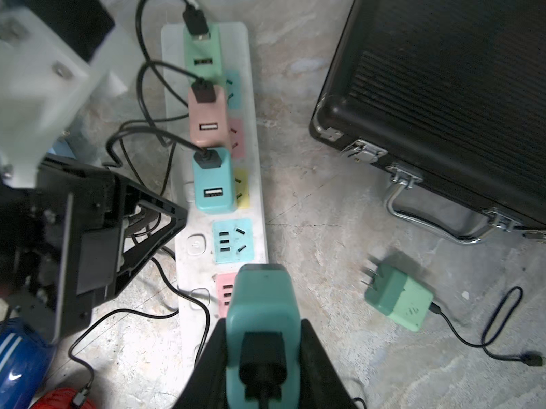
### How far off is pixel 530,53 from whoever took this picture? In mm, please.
That's 211 mm.

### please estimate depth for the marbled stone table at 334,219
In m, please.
Maybe 0.241 m.

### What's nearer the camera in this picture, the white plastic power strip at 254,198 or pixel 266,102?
It looks like the white plastic power strip at 254,198 is nearer.

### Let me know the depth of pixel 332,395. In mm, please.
Pixel 332,395 sits about 61 mm away.

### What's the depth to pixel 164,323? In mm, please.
It's about 207 mm away.

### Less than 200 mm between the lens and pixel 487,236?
no

